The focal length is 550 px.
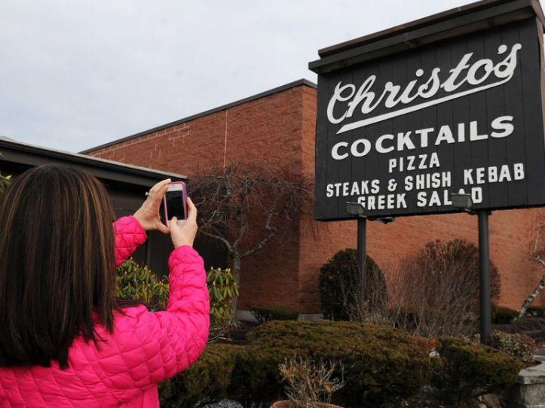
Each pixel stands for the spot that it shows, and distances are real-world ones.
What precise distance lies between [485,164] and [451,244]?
8845 mm

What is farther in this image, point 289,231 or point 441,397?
point 289,231

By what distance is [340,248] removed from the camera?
1369 centimetres

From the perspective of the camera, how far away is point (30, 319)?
54.1 inches

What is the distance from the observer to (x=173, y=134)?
1717 centimetres

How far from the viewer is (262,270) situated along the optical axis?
13.3 m

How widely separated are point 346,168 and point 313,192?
10.3ft

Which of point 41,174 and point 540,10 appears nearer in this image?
point 41,174

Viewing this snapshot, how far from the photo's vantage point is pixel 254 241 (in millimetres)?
13561

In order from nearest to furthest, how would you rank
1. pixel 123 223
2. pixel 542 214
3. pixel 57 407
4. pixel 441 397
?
1. pixel 57 407
2. pixel 123 223
3. pixel 441 397
4. pixel 542 214

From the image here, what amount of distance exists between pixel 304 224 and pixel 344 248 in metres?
1.52

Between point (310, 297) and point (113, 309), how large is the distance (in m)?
11.5

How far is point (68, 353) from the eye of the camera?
1410mm

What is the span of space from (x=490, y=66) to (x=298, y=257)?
19.6ft

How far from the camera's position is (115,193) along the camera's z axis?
11.7 m

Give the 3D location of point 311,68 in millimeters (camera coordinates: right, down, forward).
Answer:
(718, -2497, 10155)

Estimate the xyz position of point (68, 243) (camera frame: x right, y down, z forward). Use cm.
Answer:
(-53, 10, 143)

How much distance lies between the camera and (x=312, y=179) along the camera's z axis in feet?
42.4

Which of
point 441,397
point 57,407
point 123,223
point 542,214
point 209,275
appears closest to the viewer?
point 57,407

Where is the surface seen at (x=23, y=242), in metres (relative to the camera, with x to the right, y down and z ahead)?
(-0.65, 0.10, 1.43)

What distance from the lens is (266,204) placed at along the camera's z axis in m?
13.0

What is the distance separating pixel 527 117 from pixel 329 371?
5.23m

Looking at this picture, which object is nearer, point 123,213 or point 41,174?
point 41,174
